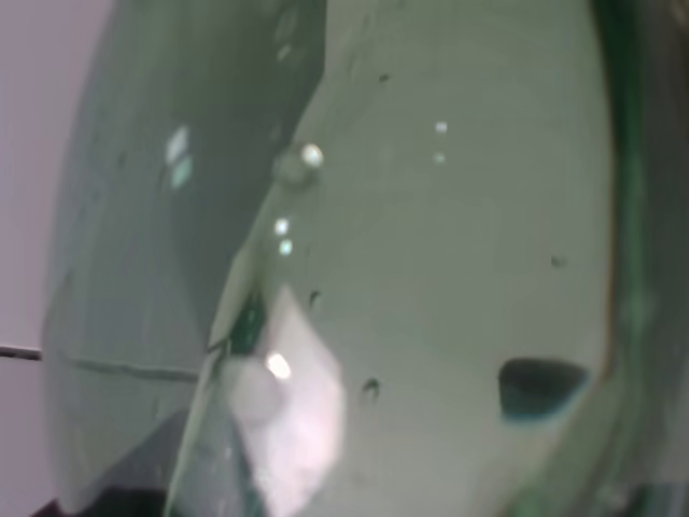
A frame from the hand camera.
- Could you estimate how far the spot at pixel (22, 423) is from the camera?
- roughly 13.6 inches
